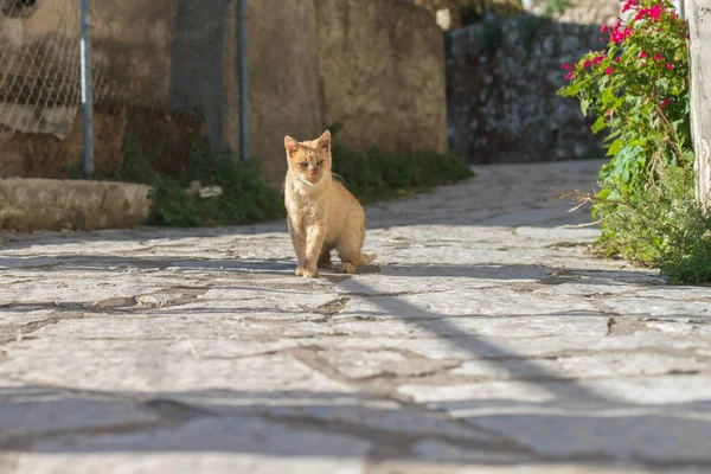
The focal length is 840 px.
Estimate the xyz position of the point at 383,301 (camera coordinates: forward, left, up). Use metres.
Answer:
(3.11, -0.10, -0.24)

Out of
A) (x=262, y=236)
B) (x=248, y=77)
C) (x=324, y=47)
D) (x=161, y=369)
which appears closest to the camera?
(x=161, y=369)

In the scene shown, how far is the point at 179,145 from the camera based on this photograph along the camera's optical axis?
24.9 ft

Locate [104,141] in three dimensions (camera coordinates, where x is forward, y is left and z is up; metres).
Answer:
(7.04, 2.09, 0.80)

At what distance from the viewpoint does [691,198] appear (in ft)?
12.5

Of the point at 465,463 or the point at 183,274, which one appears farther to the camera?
the point at 183,274

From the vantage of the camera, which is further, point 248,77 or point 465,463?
point 248,77

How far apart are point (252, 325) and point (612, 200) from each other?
222 centimetres

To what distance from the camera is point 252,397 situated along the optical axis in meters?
1.77

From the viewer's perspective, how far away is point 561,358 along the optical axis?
2.12 metres

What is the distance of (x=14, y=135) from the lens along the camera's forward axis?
252 inches

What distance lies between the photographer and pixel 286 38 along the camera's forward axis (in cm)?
842

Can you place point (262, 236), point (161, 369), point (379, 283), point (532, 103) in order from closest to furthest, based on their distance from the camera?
point (161, 369), point (379, 283), point (262, 236), point (532, 103)

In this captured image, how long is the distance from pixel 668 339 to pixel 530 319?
0.47m

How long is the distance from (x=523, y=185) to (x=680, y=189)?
5.66 meters

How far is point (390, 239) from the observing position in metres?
5.79

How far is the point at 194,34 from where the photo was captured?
784 centimetres

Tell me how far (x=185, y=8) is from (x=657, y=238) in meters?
5.37

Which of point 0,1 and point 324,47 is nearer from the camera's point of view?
point 0,1

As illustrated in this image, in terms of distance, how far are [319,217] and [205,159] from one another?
12.8 ft

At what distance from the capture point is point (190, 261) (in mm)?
4461

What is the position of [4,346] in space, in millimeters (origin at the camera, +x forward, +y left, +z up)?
(2293, 957, -299)

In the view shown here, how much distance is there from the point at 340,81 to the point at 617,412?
27.1 feet
